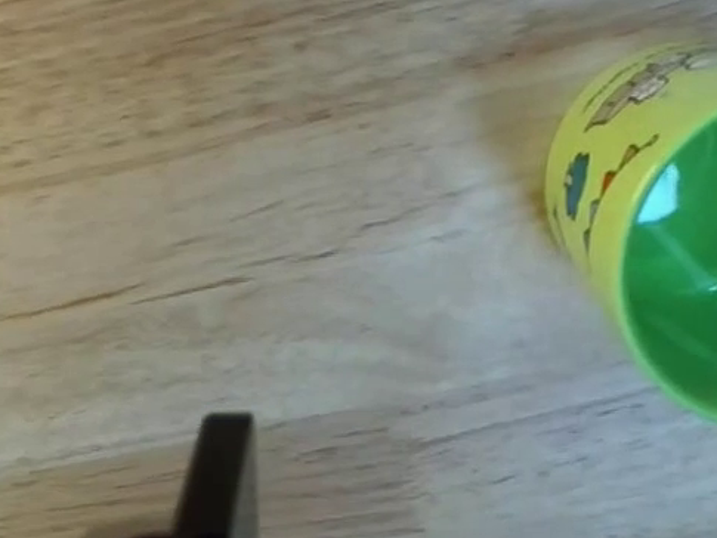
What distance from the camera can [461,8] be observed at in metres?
0.33

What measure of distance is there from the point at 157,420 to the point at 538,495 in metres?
0.13

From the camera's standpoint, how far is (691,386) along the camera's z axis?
26.6cm

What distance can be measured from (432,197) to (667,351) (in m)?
0.09

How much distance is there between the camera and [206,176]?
33.9 cm

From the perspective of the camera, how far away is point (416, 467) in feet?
1.21

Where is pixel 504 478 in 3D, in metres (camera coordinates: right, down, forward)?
(0.050, 0.072, 0.371)

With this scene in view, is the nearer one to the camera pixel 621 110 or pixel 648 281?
pixel 621 110

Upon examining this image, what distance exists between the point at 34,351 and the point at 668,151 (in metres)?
0.21

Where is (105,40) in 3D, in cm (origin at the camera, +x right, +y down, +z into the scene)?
(-7.5, -6.8, 32.7)

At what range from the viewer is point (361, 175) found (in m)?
0.34

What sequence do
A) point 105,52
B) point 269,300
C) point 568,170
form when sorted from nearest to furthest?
point 568,170 → point 105,52 → point 269,300

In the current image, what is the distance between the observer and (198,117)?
1.093ft

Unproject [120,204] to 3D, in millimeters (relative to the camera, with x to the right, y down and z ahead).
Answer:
(-75, -20, 341)

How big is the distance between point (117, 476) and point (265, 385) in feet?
0.20

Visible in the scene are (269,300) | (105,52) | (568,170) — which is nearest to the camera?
(568,170)

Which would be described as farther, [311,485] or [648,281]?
[311,485]

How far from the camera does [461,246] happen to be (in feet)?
1.14

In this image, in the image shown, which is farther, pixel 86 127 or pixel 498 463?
pixel 498 463

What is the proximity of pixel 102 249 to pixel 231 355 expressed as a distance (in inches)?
2.11

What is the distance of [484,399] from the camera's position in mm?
362

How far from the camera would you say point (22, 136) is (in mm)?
334

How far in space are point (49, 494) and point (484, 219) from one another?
0.17m
